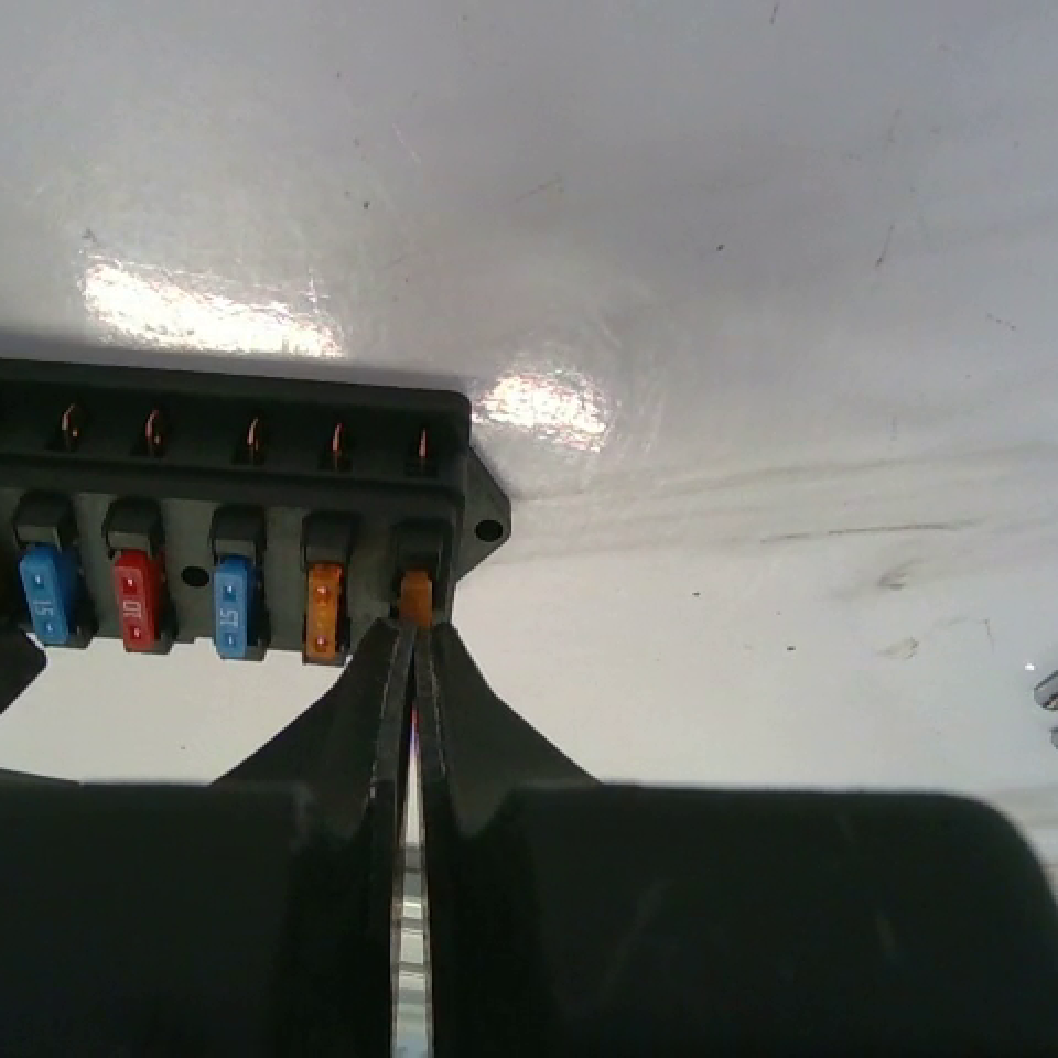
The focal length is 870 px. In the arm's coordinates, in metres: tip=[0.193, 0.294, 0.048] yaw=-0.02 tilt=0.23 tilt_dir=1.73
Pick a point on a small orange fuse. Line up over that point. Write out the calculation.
Small orange fuse: at (327, 578)
Going straight down, the gripper lands at: (400, 600)
Offset right in the picture ≈ -0.012 m
Offset up in the picture ≈ 0.009 m
Picture right, in the arm's axes = (cos(yaw), sin(yaw)) = (cos(-0.02), sin(-0.02)) = (1.000, -0.020)
Picture up, in the arm's axes = (-sin(yaw), cos(yaw)) = (0.020, 1.000)
Move = offset right × picture right + offset up × picture up = -0.012 × (1.000, -0.020) + 0.009 × (0.020, 1.000) = (-0.012, 0.009) m
Goal = tip + move = (0.193, 0.294) + (-0.012, 0.009) = (0.181, 0.303) m
Distance to move = √((-0.012)² + 0.009²) = 0.015 m
Lined up to begin with (within 0.02 m)? 0.015 < 0.02, so yes
